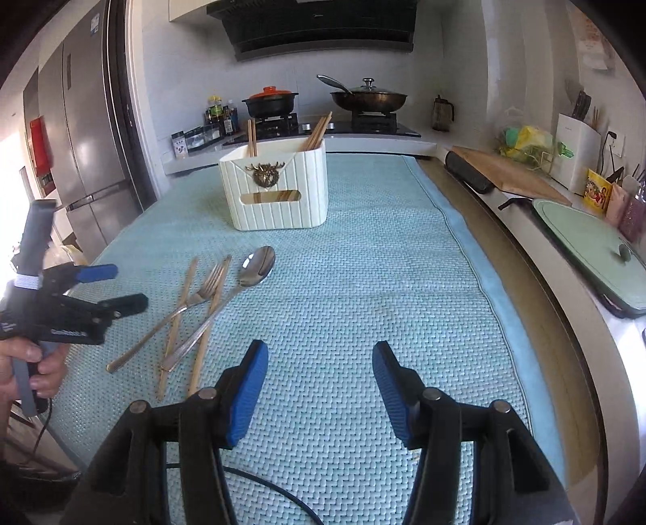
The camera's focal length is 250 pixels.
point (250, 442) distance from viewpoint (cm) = 15.6
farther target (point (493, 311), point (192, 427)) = point (493, 311)
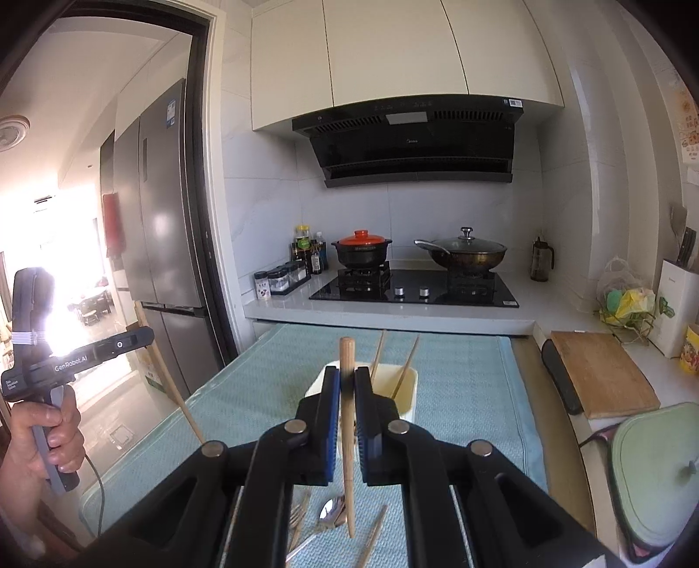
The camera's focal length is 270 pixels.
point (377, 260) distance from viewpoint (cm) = 104.6
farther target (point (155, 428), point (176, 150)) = point (176, 150)
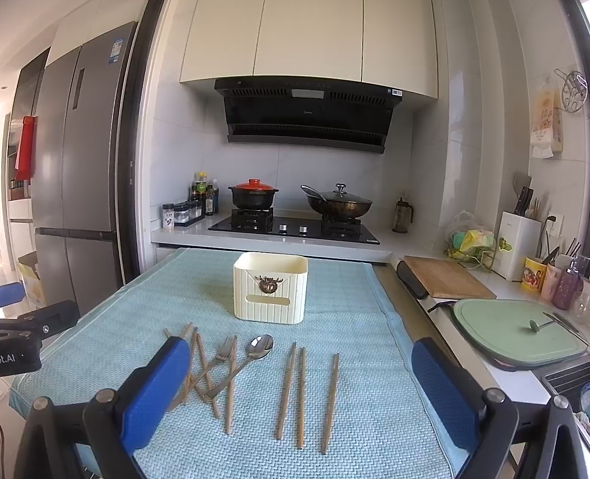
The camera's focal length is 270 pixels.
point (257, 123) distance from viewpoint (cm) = 133.3
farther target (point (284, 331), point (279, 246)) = point (279, 246)
